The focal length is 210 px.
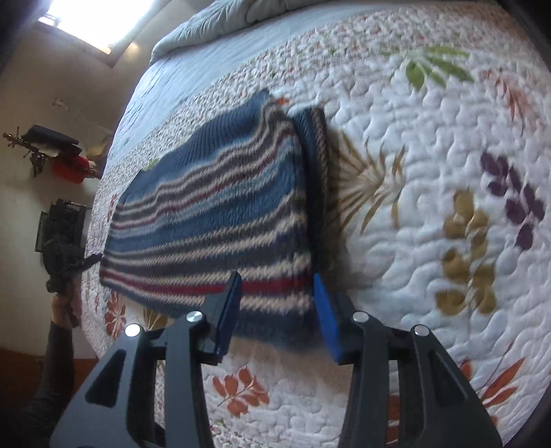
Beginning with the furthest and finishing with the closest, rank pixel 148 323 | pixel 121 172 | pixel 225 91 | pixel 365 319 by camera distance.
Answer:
pixel 121 172 > pixel 225 91 > pixel 148 323 > pixel 365 319

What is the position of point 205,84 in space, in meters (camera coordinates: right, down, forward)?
(-0.182, -0.360, 0.427)

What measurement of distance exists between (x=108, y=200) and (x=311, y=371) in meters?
0.821

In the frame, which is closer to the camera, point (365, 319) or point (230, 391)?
point (365, 319)

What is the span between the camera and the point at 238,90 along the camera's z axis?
0.329m

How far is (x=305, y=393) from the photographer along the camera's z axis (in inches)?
5.71

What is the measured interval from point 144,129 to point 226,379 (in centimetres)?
77.9

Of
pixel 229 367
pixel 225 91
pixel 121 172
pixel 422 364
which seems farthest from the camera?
pixel 121 172

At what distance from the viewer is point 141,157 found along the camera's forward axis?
52.6 cm

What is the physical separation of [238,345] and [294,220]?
5.55 inches

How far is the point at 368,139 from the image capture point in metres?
0.171

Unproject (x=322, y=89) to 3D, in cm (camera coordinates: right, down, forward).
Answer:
(5.8, -17.4, 22.3)

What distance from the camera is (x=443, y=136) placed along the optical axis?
0.130m

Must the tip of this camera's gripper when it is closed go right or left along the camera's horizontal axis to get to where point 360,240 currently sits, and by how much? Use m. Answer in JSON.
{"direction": "right", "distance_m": 0.065}

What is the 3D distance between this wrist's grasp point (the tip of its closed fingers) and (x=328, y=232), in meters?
0.068

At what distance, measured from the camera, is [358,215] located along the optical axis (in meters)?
0.162

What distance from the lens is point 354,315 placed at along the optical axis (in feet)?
0.249

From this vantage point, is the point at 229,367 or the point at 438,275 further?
the point at 229,367

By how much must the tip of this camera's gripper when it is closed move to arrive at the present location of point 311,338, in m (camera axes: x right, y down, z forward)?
(0.028, 0.058, 0.029)

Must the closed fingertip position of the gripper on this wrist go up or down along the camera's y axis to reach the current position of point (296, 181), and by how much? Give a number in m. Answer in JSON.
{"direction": "up", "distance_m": 0.074}

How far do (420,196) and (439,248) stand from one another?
43mm

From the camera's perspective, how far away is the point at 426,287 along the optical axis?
4.73 inches

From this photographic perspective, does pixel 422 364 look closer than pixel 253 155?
Yes

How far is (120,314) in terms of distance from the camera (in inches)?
14.67

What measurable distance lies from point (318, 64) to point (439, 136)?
0.205m

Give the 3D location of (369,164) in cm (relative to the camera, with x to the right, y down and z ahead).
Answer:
(8.1, -5.4, 16.6)

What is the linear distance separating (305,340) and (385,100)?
24.3 centimetres
